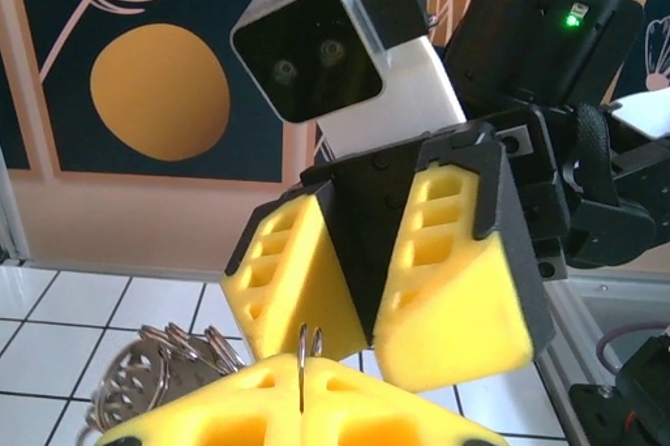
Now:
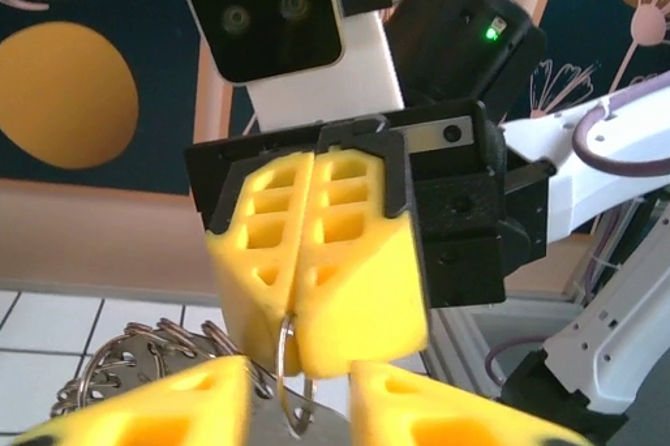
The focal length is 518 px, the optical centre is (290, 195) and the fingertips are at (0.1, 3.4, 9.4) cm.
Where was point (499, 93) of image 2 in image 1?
[595, 73]
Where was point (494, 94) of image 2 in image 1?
[589, 76]
